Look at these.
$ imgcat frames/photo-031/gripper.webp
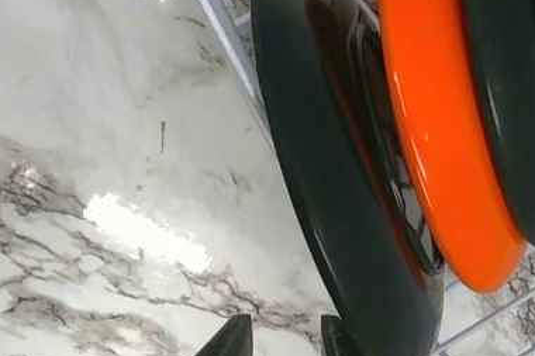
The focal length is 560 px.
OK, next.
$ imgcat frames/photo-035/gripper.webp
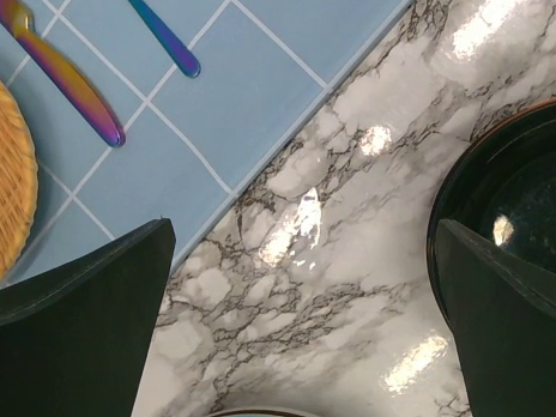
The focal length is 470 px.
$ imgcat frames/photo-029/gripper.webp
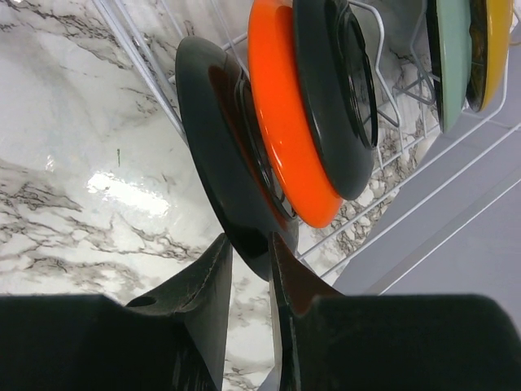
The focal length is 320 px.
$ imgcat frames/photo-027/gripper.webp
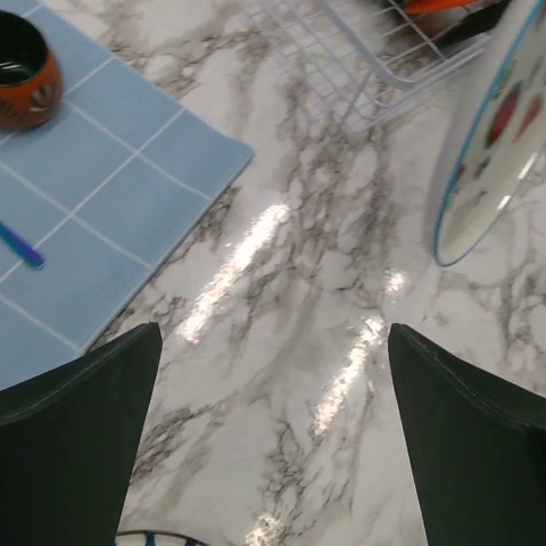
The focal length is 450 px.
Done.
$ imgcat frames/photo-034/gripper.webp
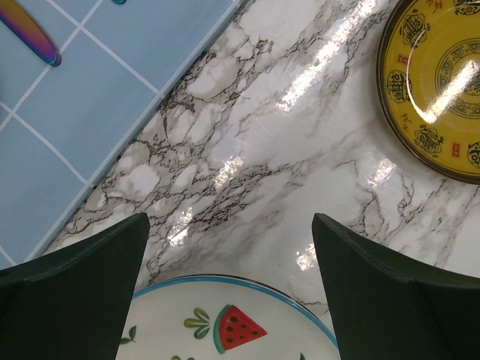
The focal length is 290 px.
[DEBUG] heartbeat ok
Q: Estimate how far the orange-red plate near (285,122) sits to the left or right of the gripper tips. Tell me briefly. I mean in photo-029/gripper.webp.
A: Roughly 1.7 cm right for the orange-red plate near (285,122).
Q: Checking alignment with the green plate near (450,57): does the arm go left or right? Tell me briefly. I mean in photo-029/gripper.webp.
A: Easy: right.
